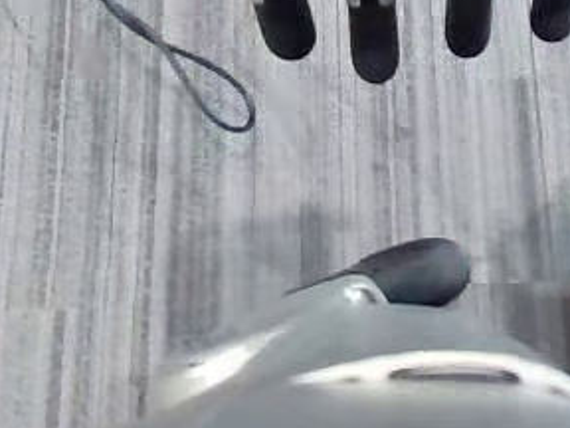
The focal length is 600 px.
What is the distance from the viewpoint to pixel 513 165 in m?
0.586

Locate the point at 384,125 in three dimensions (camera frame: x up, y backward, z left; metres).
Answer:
(0.090, -0.604, -0.101)

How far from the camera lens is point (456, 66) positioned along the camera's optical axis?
1.969ft

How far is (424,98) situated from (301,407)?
0.480 m

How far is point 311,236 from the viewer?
1.984 ft

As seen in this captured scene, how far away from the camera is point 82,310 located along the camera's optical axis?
0.625 metres

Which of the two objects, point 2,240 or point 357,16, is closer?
point 357,16

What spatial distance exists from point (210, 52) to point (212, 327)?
0.889ft

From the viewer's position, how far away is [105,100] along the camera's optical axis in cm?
63.9

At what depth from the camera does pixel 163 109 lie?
63.1 cm

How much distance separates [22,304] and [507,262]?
45.6 cm

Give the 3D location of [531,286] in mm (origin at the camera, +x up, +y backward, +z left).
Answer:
(-73, -576, -242)

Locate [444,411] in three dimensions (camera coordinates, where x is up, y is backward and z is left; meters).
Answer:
(-0.049, -0.153, -0.040)

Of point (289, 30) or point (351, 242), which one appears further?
point (351, 242)

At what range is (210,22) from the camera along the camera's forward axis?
63.3 cm

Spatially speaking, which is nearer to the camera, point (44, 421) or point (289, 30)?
point (289, 30)

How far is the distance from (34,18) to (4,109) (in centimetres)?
9.7

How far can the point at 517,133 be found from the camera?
58.7 centimetres

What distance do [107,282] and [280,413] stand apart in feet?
1.567

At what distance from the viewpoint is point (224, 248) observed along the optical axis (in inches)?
24.16

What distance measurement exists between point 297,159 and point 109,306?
0.713 ft
